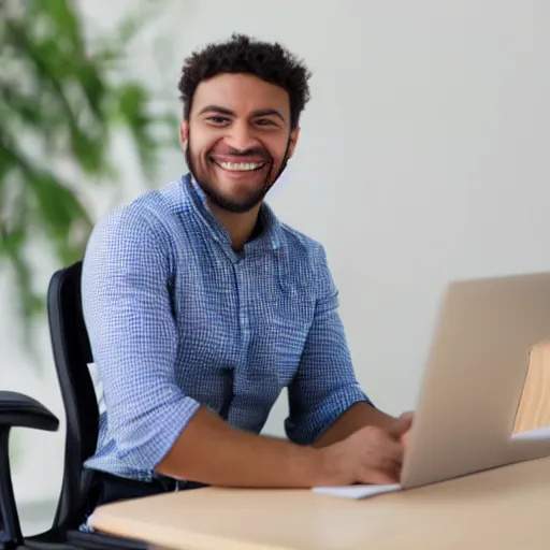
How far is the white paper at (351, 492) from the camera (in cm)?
171.1
